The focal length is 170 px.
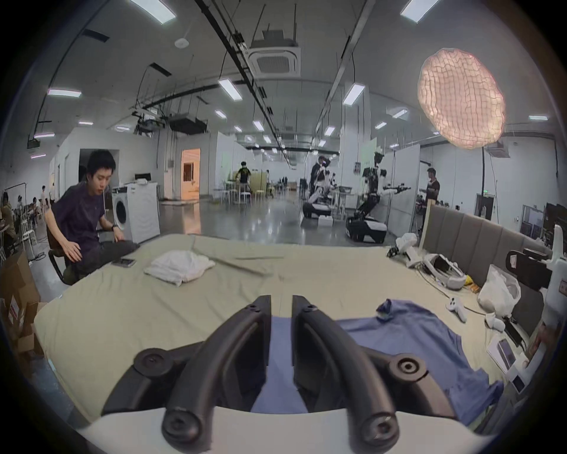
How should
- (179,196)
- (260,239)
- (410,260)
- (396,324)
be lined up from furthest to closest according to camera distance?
(179,196) → (260,239) → (410,260) → (396,324)

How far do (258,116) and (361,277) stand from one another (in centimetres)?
771.1

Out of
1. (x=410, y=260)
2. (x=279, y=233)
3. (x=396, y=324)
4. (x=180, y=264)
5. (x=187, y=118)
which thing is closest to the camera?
(x=396, y=324)

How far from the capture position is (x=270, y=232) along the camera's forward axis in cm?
286.8

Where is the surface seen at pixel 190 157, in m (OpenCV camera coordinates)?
(-4.066, -3.032, 6.174)

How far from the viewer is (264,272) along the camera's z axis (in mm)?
683

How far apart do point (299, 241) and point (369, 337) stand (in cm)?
216.4

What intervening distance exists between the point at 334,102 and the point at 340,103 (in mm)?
265

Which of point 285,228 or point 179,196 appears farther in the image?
point 179,196

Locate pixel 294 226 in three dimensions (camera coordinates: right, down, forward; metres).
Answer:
(0.211, -0.013, 3.296)

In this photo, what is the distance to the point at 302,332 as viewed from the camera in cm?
7.8

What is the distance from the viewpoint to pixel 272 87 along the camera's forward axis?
4.99m

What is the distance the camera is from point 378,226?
2495 mm

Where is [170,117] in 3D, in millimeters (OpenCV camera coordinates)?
(-4345, -4220, 4500)

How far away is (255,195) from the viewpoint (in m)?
6.60

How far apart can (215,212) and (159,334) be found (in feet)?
13.78

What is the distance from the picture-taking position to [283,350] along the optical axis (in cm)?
33.1

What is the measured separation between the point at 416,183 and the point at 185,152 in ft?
26.27

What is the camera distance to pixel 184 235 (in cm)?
106.8

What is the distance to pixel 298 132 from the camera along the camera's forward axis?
6.93 metres

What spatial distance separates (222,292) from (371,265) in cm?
72.6

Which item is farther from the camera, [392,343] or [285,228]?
[285,228]

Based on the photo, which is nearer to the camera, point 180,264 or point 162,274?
point 162,274
